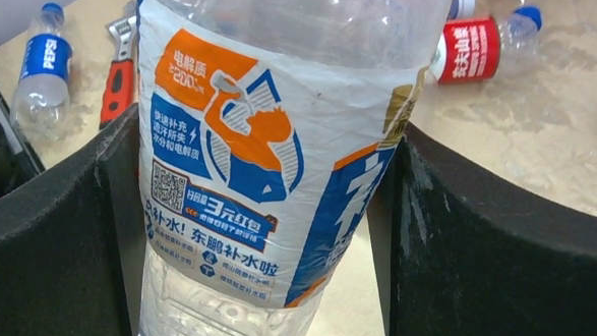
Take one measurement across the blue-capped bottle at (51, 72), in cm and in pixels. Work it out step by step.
True span ≈ 6.0 cm
Opposite edges: (22, 69), (69, 75)
Span in the image = sqrt((69 - 22)^2 + (75 - 69)^2) = 47 px
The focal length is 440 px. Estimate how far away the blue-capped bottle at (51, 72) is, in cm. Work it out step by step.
Distance = focal length * true span / span in the image = 440 * 6.0 / 47 = 56.2 cm
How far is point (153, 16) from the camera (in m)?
0.098
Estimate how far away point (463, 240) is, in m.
0.076
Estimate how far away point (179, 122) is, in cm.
10.4
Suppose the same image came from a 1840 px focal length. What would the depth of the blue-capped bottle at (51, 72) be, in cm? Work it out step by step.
Distance = focal length * true span / span in the image = 1840 * 6.0 / 47 = 234.9 cm
